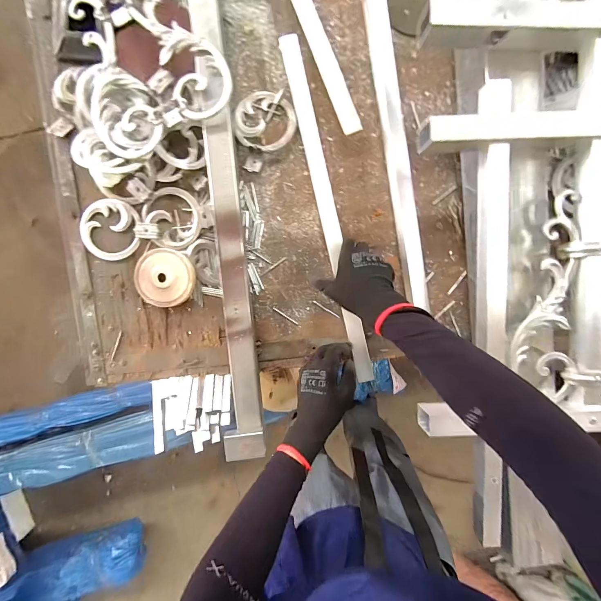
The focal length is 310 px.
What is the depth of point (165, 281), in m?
0.503
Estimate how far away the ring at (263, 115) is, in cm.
50.1
